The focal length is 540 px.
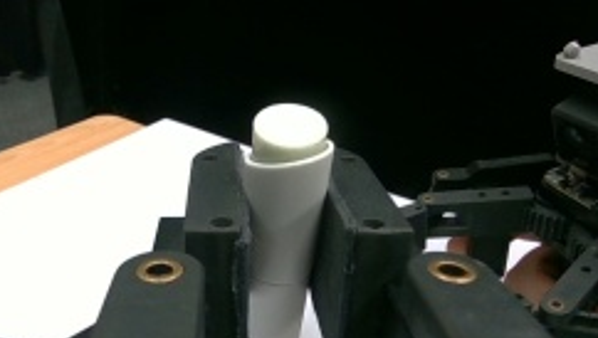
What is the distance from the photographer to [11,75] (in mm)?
2407

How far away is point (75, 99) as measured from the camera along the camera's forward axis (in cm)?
146.7

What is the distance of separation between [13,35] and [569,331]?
8.707 ft

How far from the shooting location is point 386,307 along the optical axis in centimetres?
8.7

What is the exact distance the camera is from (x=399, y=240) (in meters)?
0.085

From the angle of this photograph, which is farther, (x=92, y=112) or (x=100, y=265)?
(x=92, y=112)

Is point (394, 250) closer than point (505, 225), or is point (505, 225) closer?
point (394, 250)

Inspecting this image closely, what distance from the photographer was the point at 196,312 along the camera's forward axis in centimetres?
6.5

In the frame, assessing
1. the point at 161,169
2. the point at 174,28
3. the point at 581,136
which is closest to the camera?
the point at 581,136

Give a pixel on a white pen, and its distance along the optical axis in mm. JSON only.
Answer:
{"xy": [280, 289], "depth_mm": 105}

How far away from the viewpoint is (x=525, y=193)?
0.805 feet

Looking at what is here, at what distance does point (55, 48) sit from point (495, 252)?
1.437 meters

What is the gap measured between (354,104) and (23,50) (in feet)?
6.896

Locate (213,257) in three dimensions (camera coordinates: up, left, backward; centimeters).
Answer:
(-1.4, 1.3, -8.1)

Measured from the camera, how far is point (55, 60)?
1441mm

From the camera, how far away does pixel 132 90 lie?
1.286m

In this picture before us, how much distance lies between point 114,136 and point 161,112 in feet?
2.089

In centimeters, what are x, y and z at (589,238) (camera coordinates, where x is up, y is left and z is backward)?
(-2.8, -11.5, -22.6)
